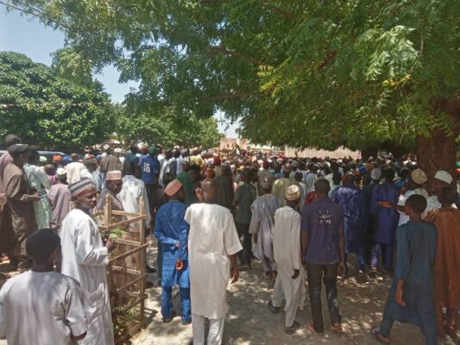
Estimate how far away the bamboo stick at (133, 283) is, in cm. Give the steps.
Edges: (117, 288), (145, 283)
Physical size ≈ 34.1 cm
Apparent size = √((145 - 117)² + (288 - 283)²) = 28 px
Focal length ≈ 320 px
Depth = focal length × physical size / apparent size = 320 × 34.1 / 28 = 389.7 cm
